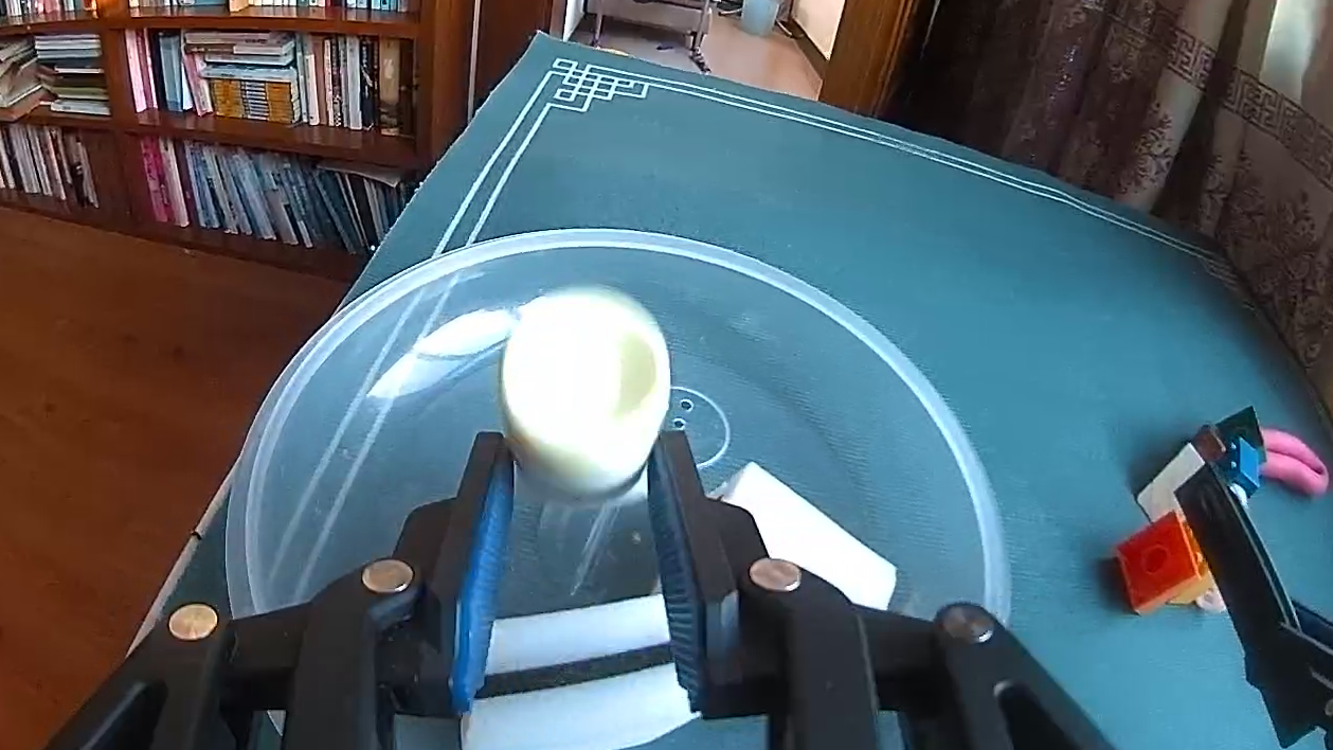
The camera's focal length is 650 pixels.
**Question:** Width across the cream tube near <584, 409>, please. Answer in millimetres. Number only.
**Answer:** 29

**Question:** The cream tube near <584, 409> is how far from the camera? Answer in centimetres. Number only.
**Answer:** 10.7

